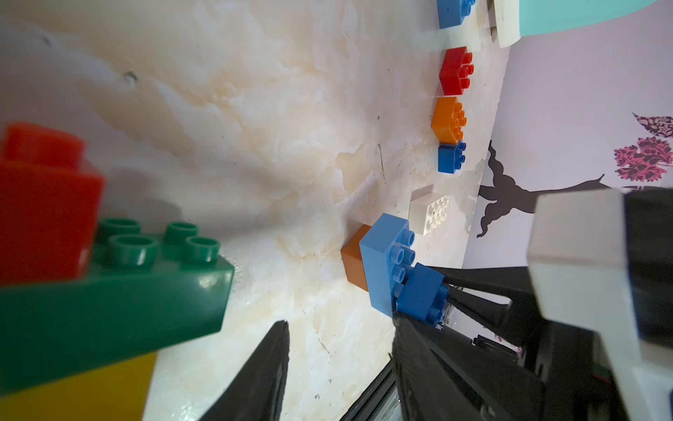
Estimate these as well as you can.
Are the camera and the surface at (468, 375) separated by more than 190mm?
no
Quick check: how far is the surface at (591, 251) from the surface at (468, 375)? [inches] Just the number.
3.3
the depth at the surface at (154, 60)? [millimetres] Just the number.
68
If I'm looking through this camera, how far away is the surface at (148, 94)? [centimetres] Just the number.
6.8
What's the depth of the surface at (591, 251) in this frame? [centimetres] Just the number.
6.4
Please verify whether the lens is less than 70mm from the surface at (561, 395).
no
